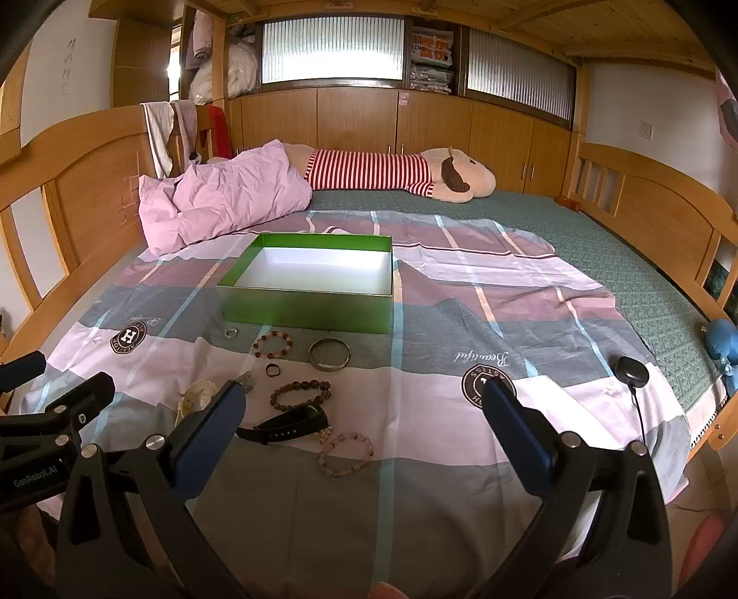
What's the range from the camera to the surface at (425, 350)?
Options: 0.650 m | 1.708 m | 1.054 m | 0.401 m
0.401 m
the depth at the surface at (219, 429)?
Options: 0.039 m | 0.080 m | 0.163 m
0.080 m
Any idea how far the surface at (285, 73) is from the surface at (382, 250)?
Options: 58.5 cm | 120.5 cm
120.5 cm
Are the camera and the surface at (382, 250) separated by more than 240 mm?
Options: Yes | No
Yes
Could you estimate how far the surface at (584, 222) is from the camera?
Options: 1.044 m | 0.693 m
1.044 m
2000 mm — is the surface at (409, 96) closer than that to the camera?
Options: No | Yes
Yes
